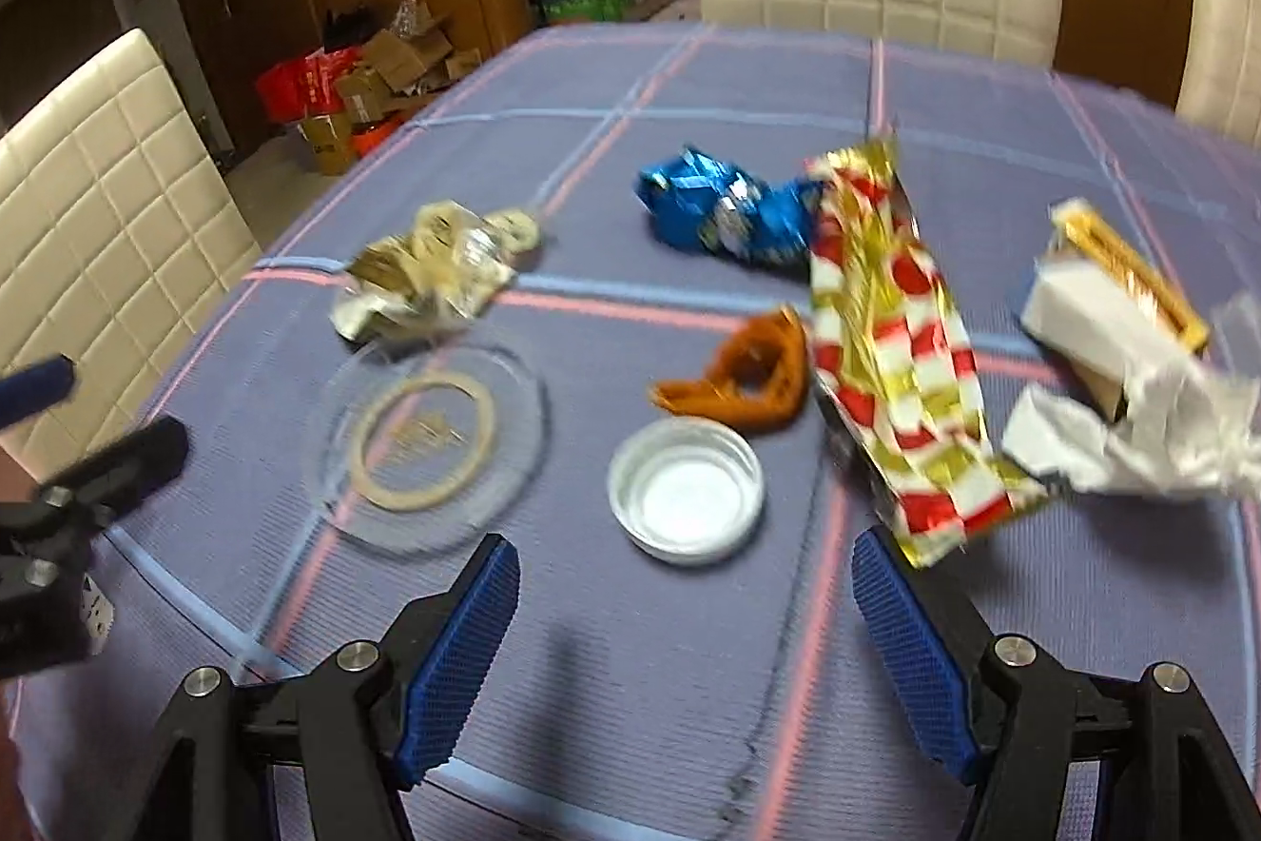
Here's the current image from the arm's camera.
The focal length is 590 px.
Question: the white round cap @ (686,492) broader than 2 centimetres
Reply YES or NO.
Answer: YES

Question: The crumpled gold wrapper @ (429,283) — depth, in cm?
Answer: 20.3

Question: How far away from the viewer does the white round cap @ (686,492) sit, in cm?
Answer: 15.9

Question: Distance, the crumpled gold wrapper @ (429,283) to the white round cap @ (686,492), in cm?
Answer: 12.6

